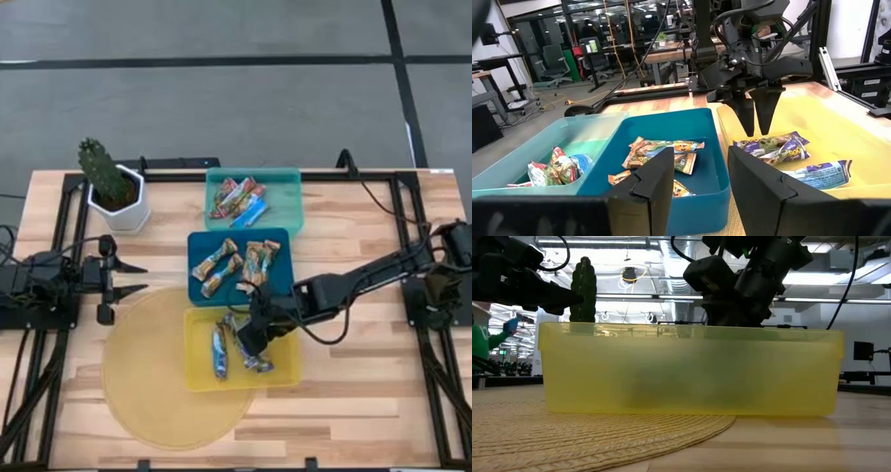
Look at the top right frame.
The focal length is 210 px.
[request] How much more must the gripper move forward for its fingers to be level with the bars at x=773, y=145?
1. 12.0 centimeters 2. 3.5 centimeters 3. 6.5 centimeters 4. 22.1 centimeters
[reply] 4. 22.1 centimeters
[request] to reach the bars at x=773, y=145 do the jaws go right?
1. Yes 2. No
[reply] 1. Yes
